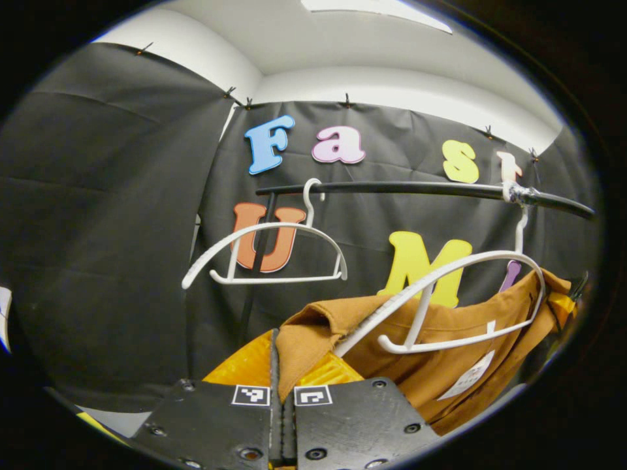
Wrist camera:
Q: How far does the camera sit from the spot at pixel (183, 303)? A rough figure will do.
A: About 28 inches
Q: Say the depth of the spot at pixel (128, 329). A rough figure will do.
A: About 18 inches
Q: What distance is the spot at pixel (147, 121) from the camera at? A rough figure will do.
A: About 19 inches
